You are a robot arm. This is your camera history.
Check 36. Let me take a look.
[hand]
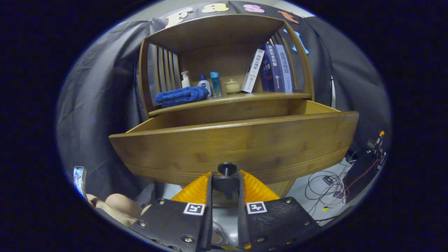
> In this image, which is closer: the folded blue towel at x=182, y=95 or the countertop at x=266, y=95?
I'd say the countertop.
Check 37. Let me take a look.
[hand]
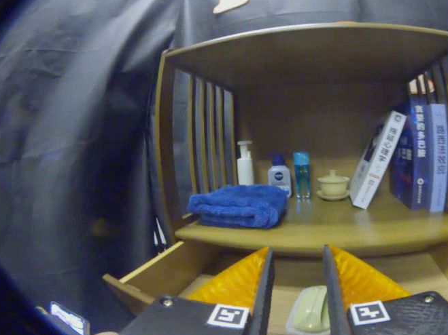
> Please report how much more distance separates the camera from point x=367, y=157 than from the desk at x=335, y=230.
122 mm more distance.
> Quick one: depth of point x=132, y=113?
760 mm, roughly.
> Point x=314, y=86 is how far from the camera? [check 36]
Looks like 585 mm.
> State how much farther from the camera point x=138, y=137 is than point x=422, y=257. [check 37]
It's 528 mm farther away.
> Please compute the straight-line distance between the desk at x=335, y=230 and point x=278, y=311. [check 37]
Close to 193 mm.
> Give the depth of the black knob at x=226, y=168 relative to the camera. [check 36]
I'd say 148 mm.
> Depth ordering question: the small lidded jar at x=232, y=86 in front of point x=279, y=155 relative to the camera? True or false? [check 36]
False.
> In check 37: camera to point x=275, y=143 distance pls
Approximately 640 mm.
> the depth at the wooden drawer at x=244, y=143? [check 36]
144 mm or so.
